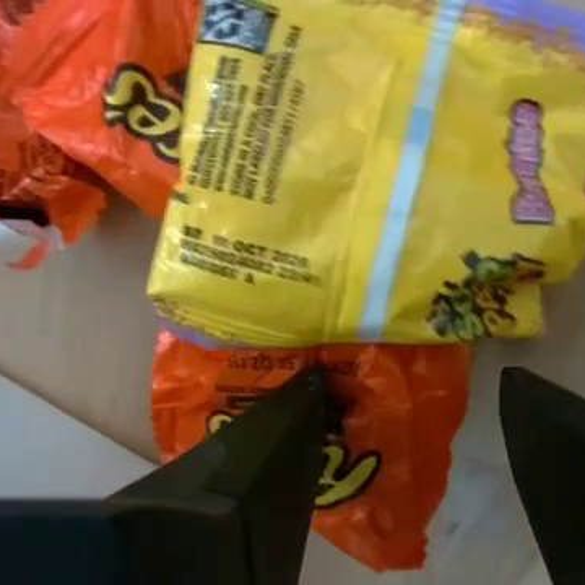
How far would the fingers have to move in a straight line to touch the yellow pack at (x=410, y=129) (metres)?
0.054 meters.
The orange pack at (x=398, y=384) is the target. How far do I shift sideways and vertically to align (metres)?
0.004 meters to the left / 0.009 meters up.
